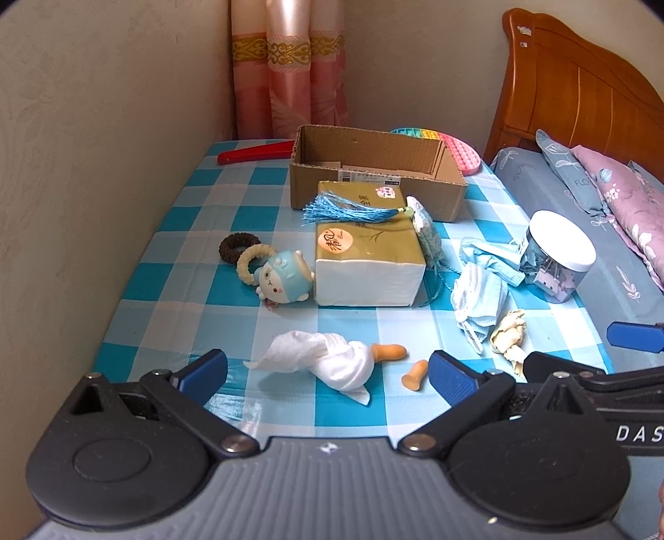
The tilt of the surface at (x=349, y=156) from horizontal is 87 degrees.
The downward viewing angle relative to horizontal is 45 degrees.
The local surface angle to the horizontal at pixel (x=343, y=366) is 33 degrees.
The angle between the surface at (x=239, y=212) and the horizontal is 0 degrees.
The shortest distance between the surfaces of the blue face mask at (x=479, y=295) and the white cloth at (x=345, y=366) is 96 millimetres.
